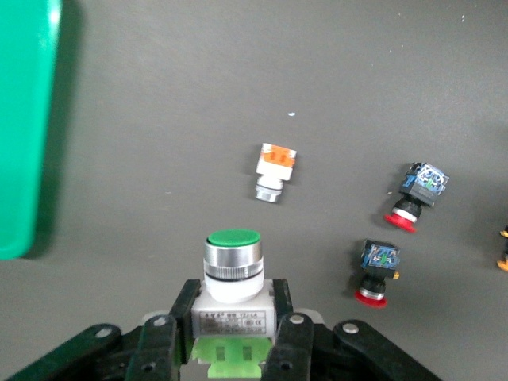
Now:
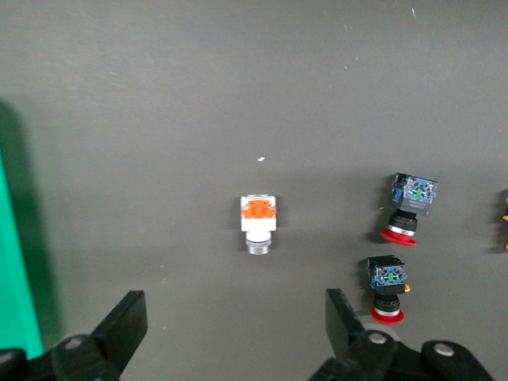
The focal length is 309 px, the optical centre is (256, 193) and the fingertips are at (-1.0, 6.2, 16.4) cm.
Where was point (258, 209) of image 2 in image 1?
[278, 155]
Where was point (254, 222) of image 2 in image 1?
[271, 166]
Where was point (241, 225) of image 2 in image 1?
[257, 167]
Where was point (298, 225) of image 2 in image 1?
[310, 187]
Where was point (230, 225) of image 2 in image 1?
[247, 170]
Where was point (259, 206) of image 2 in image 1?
[279, 153]
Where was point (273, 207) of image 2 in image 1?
[292, 158]
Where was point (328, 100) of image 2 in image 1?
[367, 76]
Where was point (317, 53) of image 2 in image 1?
[368, 31]
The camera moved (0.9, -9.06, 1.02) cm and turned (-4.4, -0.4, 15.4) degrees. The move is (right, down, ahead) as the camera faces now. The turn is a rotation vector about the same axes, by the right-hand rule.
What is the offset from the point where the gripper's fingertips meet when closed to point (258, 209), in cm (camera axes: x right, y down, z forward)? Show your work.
In image 1: (278, 155)
Lens distortion: small
Without the rotation = (278, 155) rotated by (4.4, 0.4, -15.4) degrees = (266, 126)
Parallax in y = 126 − 209 = -83 px
Pixels from centre = 126 − 193 = -67 px
Depth = (focal length × move down − pixels from centre × move ahead) ÷ parallax = (309 × (-9.06) − (-67) × 1.02) ÷ (-83) = (-2799.54 − (-68.34)) ÷ (-83) = -2731.2 ÷ (-83) = 32.9 cm
Right of the camera = (x − centre x) × depth ÷ focal length = (258 − 256) × 32.9 ÷ 309 = 0.2 cm
Down from the camera = (y − centre y) × depth ÷ focal length = (209 − 193) × 32.9 ÷ 309 = 1.7 cm
From the fingertips = (right, down, depth) − fingertips = (0.2, 1.7, 32.9) − (-1.0, 6.2, 16.4) = (1.2, -4.5, 16.5) cm
Would the fingertips close on that exact spot? no
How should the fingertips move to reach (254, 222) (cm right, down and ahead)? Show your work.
In image 1: (271, 166)
Lens distortion: small
Without the rotation = (271, 166) rotated by (4.4, 0.4, -15.4) degrees = (262, 139)
Parallax in y = 139 − 222 = -83 px
Pixels from centre = 139 − 193 = -54 px
Depth = (focal length × move down − pixels from centre × move ahead) ÷ parallax = (309 × (-9.06) − (-54) × 1.02) ÷ (-83) = (-2799.54 − (-55.08)) ÷ (-83) = -2744.46 ÷ (-83) = 33.1 cm
Right of the camera = (x − centre x) × depth ÷ focal length = (254 − 256) × 33.1 ÷ 309 = -0.2 cm
Down from the camera = (y − centre y) × depth ÷ focal length = (222 − 193) × 33.1 ÷ 309 = 3.1 cm
From the fingertips = (right, down, depth) − fingertips = (-0.2, 3.1, 33.1) − (-1.0, 6.2, 16.4) = (0.8, -3.1, 16.7) cm
Would the fingertips close on that exact spot? no
